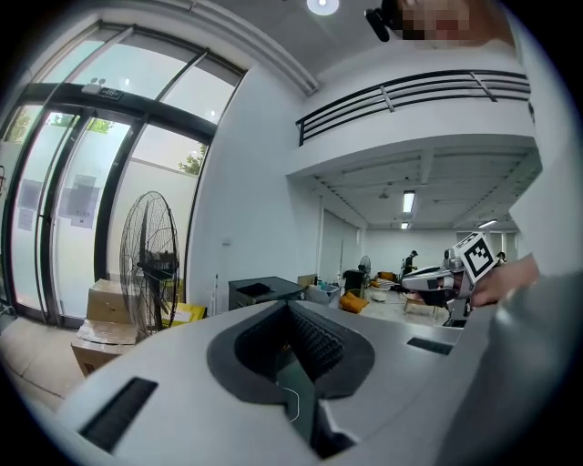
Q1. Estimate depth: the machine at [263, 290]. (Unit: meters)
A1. 1.06

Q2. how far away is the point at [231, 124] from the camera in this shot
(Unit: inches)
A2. 53

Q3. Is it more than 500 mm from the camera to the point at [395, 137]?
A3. yes

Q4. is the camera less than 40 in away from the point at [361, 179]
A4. no

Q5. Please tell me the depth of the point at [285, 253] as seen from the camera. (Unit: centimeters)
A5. 210

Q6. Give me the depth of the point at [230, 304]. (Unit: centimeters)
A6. 116

